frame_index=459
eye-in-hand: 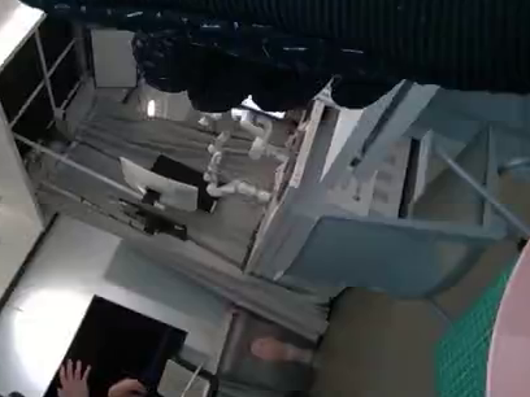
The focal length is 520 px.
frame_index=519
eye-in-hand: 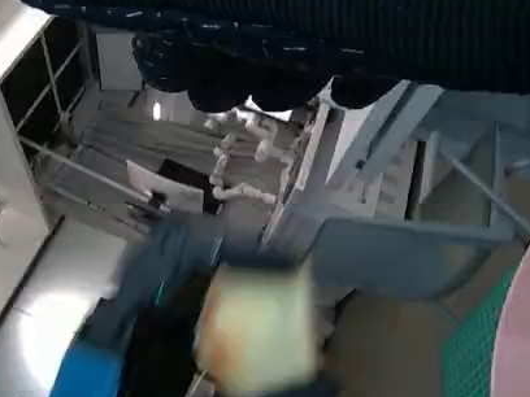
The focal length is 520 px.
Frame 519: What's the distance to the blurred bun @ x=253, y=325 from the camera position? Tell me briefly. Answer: It's roughly 19.0cm from the lens.
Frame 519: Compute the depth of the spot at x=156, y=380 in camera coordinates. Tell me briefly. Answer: 19.9cm, roughly.
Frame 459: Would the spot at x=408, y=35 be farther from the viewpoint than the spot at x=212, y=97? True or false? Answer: False
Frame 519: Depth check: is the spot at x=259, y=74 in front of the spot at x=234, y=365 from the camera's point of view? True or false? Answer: True
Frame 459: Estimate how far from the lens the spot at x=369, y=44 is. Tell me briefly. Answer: Its depth is about 7.2cm.
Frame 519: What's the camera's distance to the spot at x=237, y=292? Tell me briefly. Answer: 19.0cm or so.
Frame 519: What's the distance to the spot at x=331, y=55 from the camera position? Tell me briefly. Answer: 7.8cm, roughly.
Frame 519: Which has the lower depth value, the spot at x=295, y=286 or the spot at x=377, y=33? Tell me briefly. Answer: the spot at x=377, y=33
